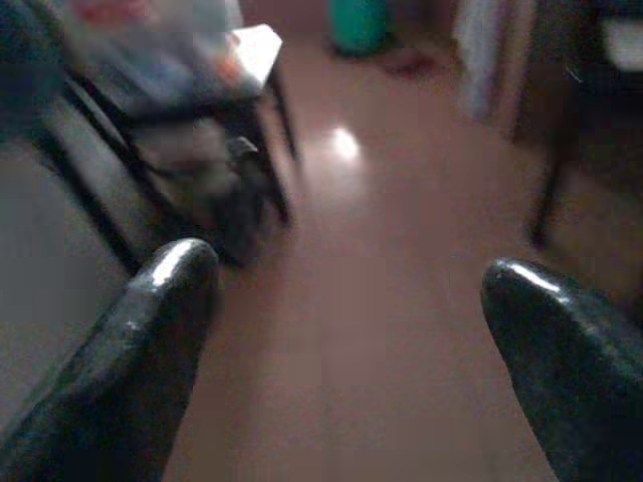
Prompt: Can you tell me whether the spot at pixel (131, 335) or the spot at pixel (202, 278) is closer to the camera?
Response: the spot at pixel (131, 335)

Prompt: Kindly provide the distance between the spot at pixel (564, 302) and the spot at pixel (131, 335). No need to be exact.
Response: 7 centimeters

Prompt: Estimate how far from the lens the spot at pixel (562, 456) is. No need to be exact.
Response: 7 centimeters

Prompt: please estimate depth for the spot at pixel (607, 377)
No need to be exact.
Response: 6 centimeters

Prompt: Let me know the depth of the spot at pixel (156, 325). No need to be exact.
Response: 7 centimeters

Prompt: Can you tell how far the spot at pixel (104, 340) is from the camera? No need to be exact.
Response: 6 centimeters

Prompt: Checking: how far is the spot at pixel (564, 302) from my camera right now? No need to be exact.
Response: 7 centimeters

